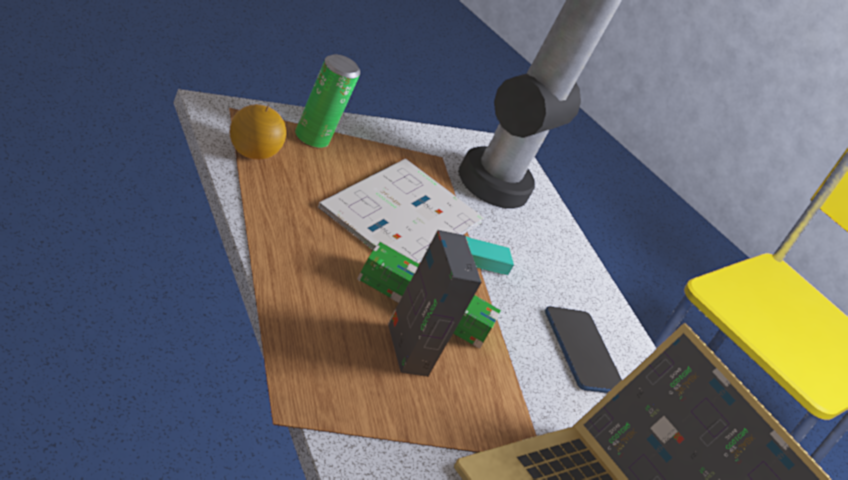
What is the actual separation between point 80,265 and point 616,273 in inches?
63.11

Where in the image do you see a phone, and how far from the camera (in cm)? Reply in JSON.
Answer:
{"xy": [583, 349], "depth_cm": 175.8}

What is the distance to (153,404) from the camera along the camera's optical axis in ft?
8.761

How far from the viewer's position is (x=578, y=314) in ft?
5.966

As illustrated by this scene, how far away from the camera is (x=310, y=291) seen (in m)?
1.628

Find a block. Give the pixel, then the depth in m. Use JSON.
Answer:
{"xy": [491, 256], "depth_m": 1.813}

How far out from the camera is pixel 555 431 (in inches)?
62.72

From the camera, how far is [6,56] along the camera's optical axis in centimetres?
341.1

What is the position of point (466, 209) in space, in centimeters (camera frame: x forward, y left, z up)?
(190.7, -6.2, 4.5)

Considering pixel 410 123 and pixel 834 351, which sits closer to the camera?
pixel 410 123

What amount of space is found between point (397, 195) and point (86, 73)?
189.4cm

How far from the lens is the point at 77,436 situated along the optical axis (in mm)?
2526

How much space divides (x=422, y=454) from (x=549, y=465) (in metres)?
0.162

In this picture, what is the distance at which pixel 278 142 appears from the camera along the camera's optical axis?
177.5 centimetres

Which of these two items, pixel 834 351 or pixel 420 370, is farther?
pixel 834 351

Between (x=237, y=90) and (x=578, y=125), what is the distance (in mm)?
1279

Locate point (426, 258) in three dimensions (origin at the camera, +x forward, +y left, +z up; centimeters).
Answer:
(156.6, -0.3, -2.2)

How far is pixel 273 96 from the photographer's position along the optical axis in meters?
3.793

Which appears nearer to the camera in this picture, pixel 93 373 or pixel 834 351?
pixel 93 373
